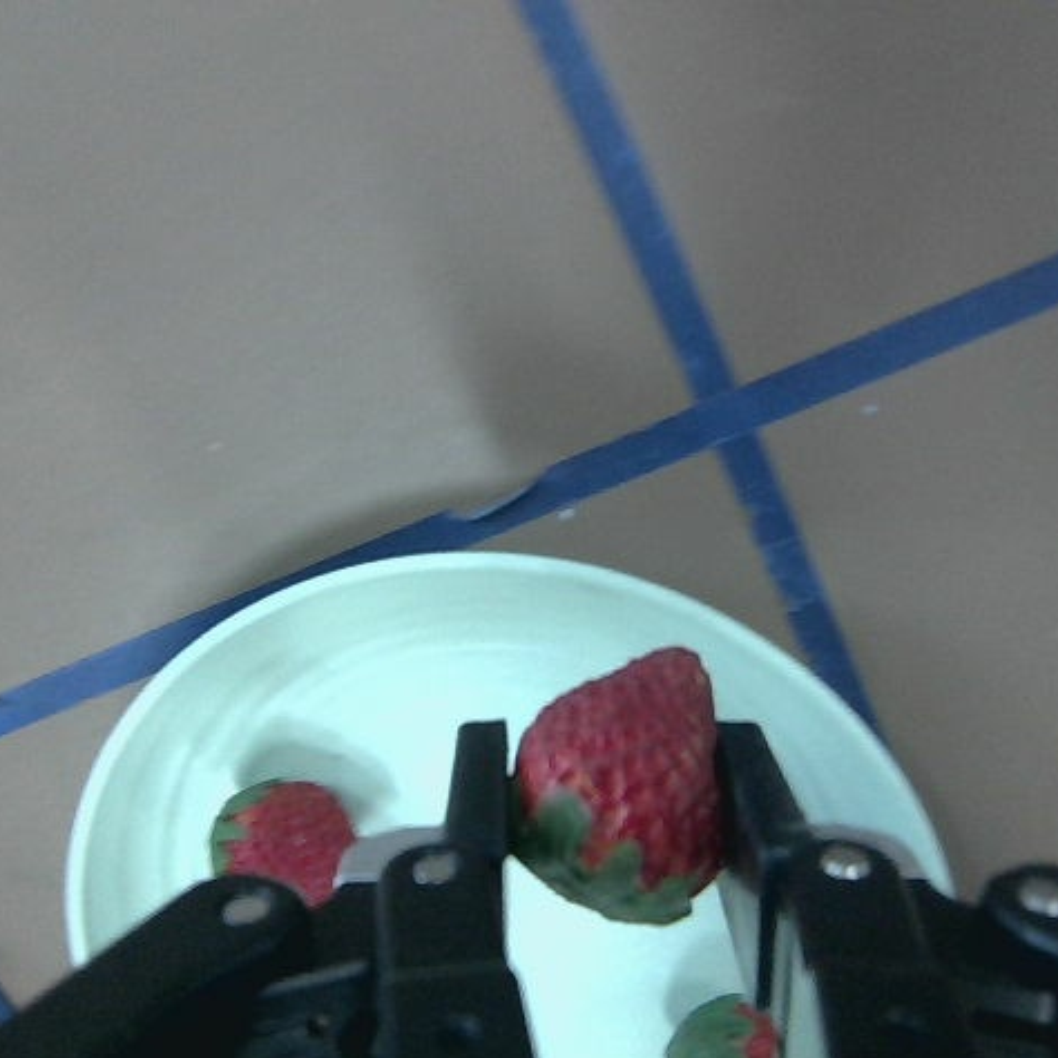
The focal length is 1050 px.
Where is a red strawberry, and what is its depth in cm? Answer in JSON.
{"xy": [617, 786], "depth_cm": 12.8}
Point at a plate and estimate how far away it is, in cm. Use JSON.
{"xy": [344, 679], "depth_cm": 23.3}
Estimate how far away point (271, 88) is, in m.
0.206
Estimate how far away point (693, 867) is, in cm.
13.1
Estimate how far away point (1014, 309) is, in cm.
21.0
